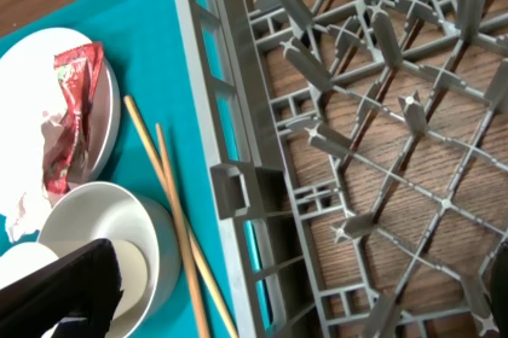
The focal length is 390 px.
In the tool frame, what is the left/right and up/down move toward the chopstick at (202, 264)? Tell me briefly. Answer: Move the gripper 7.9 cm left and 15.8 cm down.
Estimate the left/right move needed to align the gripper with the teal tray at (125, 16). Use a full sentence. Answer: Laterally, the teal tray lies away from the gripper tips by 17.8 cm left.
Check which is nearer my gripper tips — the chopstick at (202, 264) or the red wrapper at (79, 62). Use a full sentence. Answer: Of the chopstick at (202, 264) and the red wrapper, the fingers are closer to the chopstick.
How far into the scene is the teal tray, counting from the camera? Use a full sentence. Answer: From where the picture was taken, the teal tray is about 38.7 cm away.
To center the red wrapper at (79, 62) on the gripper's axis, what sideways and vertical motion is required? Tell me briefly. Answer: Move the gripper 20.1 cm left and 2.7 cm down.
